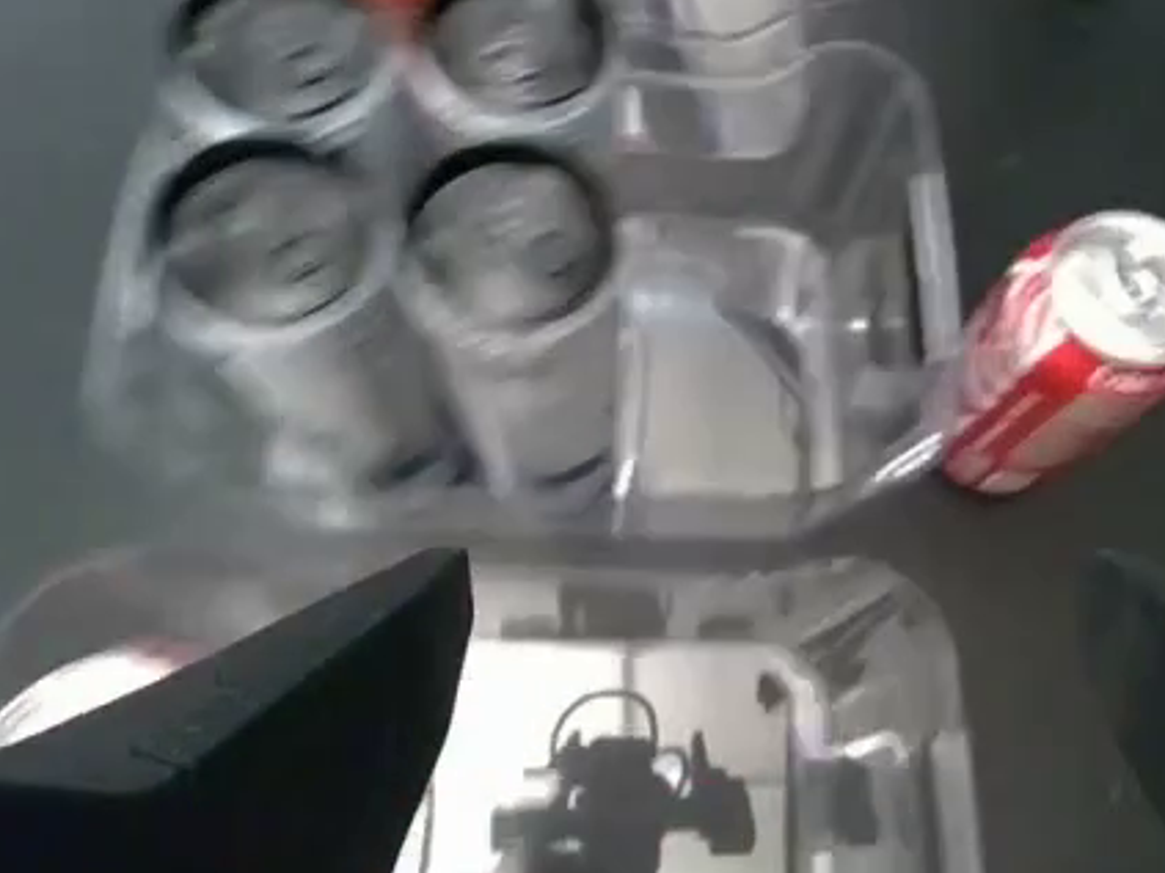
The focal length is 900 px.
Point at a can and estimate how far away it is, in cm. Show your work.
Position in the image: (1094, 320)
Edges: (1009, 271), (1121, 428)
Span in the image = sqrt((1121 - 1009)^2 + (428 - 271)^2) = 193 px
Actual span ≈ 6.3 cm
Distance from the camera = focal length * actual span / span in the image = 900 * 6.3 / 193 = 29.4 cm
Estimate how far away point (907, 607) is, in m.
0.27
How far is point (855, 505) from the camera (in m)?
0.37
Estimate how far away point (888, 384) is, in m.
0.33
